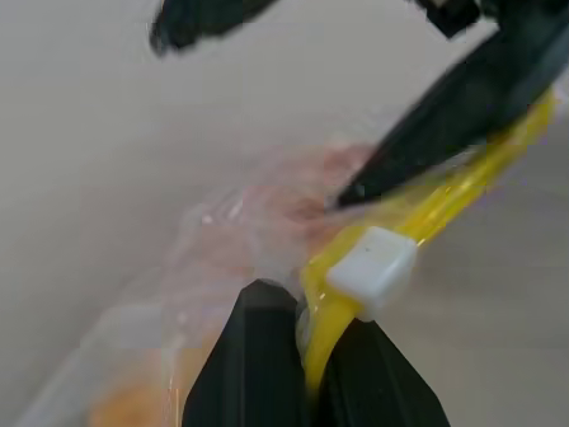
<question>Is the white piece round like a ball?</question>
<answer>No, it's blocky with flat sides.</answer>
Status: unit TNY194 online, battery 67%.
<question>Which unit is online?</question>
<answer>TNY194</answer>
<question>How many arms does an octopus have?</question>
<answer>Eight.</answer>
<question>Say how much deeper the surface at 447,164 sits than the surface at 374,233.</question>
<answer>0.029 meters.</answer>
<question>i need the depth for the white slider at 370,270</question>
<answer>0.073 meters.</answer>
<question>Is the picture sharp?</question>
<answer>No, much of it is blurry.</answer>
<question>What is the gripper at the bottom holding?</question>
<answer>A yellow strip.</answer>
